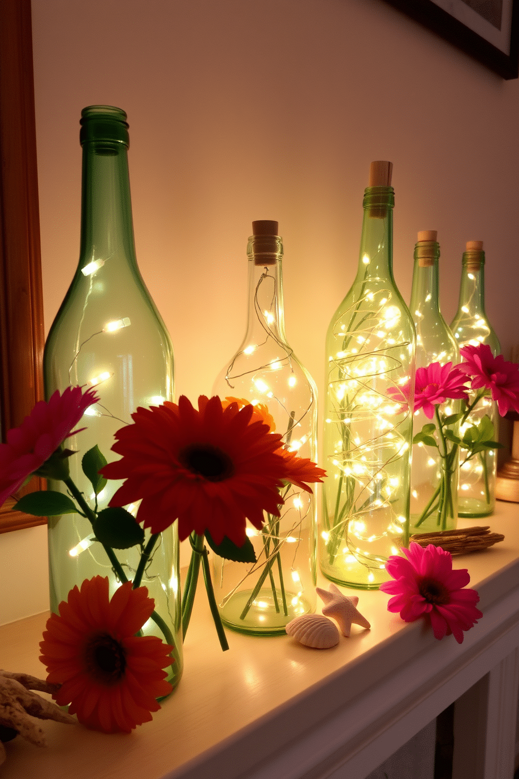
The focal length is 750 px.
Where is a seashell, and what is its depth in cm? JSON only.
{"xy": [314, 631], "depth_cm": 46.7}
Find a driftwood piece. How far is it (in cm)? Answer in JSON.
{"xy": [460, 539], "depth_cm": 63.8}
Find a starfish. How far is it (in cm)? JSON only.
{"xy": [341, 608], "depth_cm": 48.7}
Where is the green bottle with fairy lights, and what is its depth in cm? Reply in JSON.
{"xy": [110, 362], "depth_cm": 42.4}
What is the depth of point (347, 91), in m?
0.730
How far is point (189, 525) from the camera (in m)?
0.338
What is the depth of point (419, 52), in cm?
83.0
